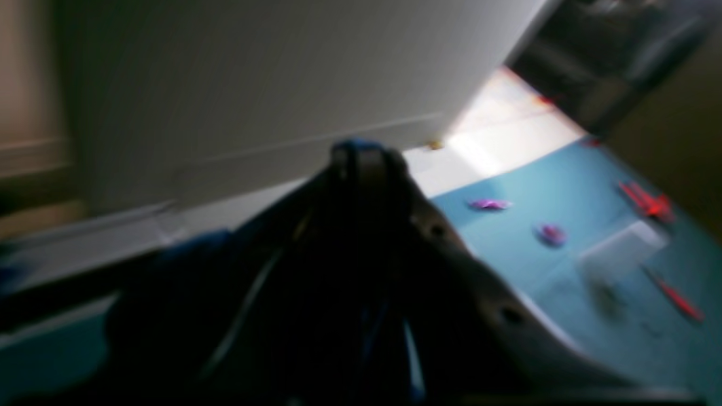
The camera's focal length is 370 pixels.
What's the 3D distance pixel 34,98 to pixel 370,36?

Approximately 20.8 inches

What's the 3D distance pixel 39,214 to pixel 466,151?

Approximately 31.1 inches

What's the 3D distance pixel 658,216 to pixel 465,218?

Approximately 26.2 inches

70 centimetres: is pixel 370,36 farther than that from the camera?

No

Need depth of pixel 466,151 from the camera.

Approximately 34.9 inches

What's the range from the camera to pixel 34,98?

Approximately 22.5 inches

